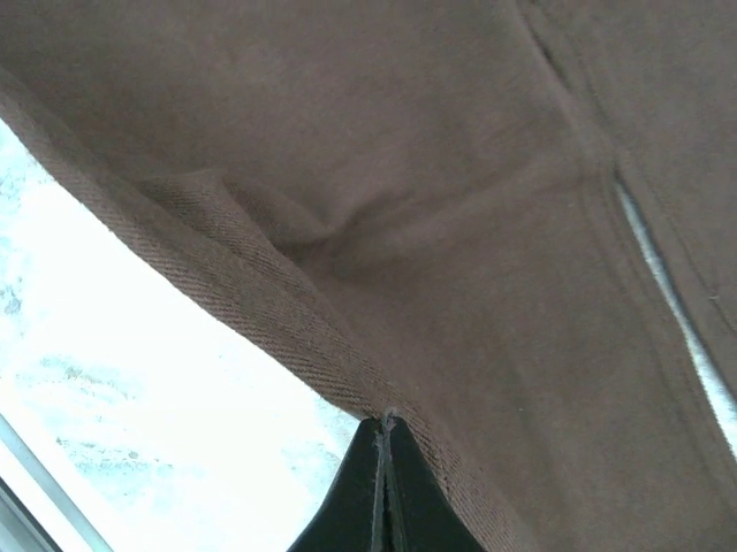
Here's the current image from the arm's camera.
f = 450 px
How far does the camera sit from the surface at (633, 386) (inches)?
8.6
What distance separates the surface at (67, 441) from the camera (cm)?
19.6
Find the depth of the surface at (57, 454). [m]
0.196
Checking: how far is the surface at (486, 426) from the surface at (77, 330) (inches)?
7.4
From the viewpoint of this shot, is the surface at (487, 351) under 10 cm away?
no
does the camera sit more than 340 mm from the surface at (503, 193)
no
